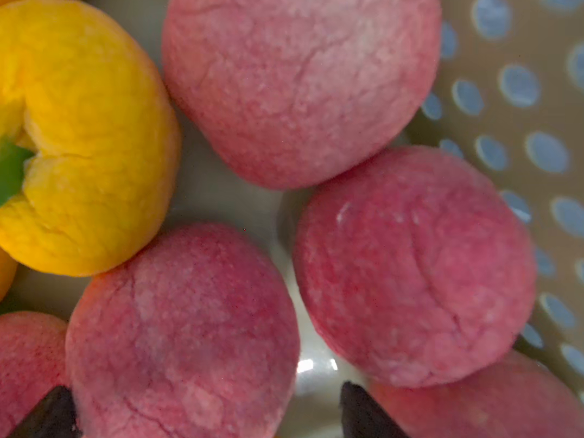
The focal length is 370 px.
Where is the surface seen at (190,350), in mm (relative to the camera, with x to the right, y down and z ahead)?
(-25, 29, 85)

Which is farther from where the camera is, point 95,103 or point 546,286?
point 546,286

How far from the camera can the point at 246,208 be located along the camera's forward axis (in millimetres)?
132

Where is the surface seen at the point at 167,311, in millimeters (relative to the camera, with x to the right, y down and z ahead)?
(-30, 21, 85)

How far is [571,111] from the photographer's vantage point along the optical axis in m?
0.082

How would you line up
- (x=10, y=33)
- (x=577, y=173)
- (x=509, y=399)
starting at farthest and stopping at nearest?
1. (x=509, y=399)
2. (x=577, y=173)
3. (x=10, y=33)

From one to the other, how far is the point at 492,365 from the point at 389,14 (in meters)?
0.094

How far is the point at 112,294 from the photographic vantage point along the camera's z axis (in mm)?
88

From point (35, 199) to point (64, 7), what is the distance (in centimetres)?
4.1

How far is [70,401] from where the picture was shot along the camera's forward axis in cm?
8.6

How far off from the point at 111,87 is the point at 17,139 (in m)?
0.024

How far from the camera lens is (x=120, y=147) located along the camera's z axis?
0.244ft

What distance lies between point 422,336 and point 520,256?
1.05 inches

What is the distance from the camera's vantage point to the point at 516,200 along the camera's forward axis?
0.354ft

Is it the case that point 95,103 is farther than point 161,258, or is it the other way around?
point 161,258

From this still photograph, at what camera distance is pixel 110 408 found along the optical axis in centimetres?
8.2

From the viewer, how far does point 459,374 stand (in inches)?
3.99

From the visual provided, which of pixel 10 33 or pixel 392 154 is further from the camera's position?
pixel 392 154

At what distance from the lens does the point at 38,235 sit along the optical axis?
7.5 centimetres

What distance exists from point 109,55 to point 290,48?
0.039 metres

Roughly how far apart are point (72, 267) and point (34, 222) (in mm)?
16

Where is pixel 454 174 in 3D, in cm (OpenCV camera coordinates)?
(3.6, -1.0, 9.6)

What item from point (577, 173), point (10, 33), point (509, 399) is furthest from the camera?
point (509, 399)
